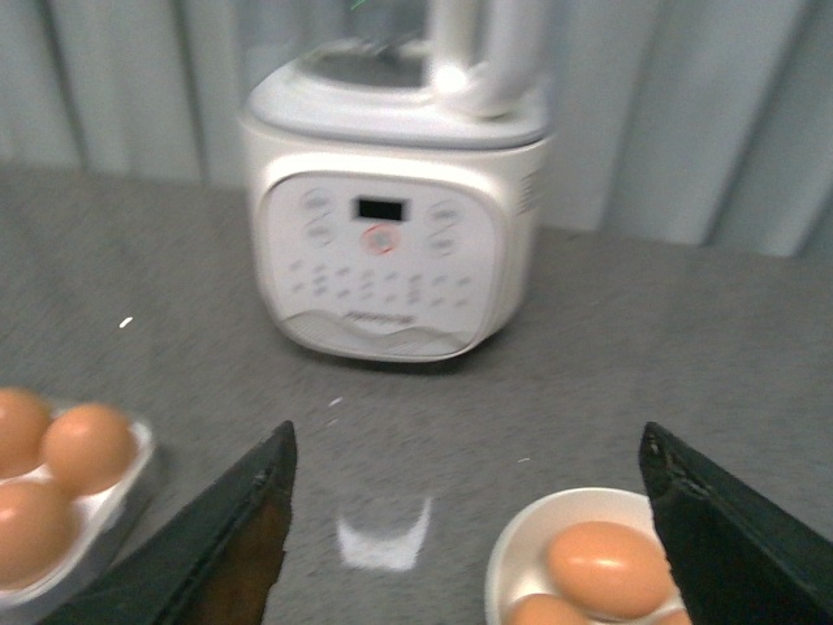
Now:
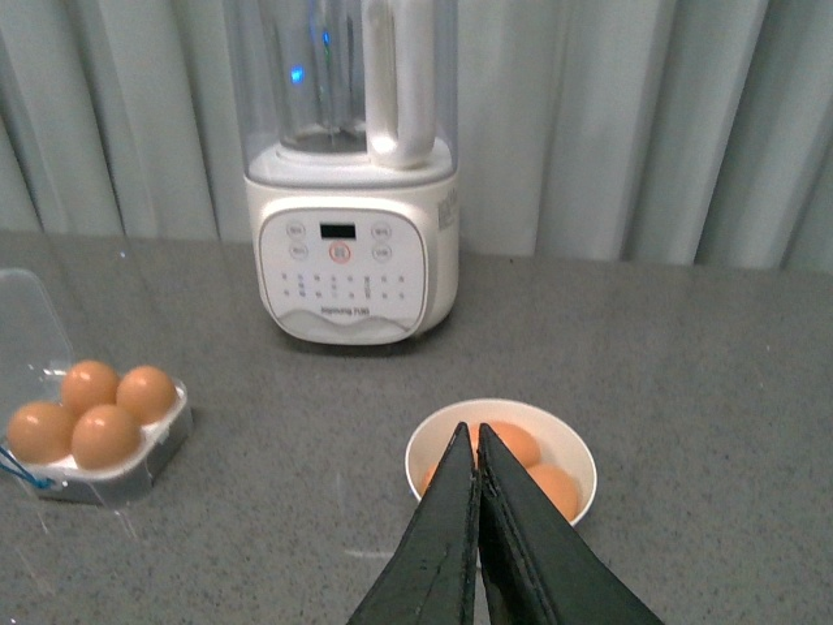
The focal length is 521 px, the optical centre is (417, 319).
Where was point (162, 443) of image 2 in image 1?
[111, 526]
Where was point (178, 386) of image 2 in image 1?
[141, 427]
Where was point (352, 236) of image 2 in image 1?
[399, 218]
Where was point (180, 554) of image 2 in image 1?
out of view
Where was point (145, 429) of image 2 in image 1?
[86, 504]
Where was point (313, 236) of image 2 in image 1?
[342, 213]
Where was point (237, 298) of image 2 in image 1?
[228, 270]
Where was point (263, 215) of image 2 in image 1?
[270, 176]
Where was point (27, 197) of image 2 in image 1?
out of view
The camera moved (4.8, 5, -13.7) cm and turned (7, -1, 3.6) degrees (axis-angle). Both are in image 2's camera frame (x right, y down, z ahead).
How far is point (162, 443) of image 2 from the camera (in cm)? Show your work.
Same point in image 1: (111, 526)
Lens distortion: small
Corrected for the turn = (111, 526) rotated by (-7, 1, -3.6) degrees = (121, 621)
Disparity in y = 621 - 443 = 178 px
Pixels from centre = 621 - 319 = 302 px
Depth = (focal length × move down - pixels from centre × move ahead) / disparity = (521 × 5 - 302 × (-13.7)) / 178 = (2605 - (-4137.4)) / 178 = 6742.4 / 178 = 37.9 cm
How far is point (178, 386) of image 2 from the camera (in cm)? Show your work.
Same point in image 1: (141, 427)
Lens distortion: small
Corrected for the turn = (141, 427) rotated by (-7, 1, -3.6) degrees = (152, 512)
Disparity in y = 512 - 386 = 126 px
Pixels from centre = 512 - 319 = 193 px
Depth = (focal length × move down - pixels from centre × move ahead) / disparity = (521 × 5 - 193 × (-13.7)) / 126 = (2605 - (-2644.1)) / 126 = 5249.1 / 126 = 41.7 cm
